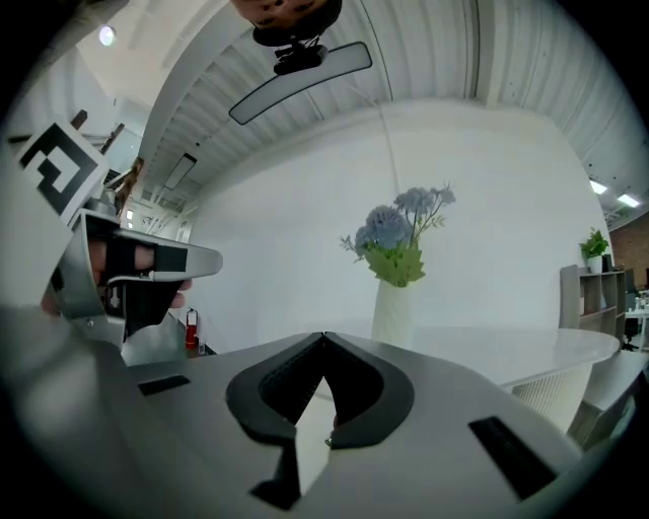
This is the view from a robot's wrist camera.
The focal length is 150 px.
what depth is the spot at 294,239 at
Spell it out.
One hundred eight centimetres
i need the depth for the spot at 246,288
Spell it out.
One hundred nineteen centimetres
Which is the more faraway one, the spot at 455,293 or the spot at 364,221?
The spot at 364,221
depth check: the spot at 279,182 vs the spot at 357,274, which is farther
The spot at 279,182
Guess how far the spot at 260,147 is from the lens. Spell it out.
One hundred seventy-two centimetres
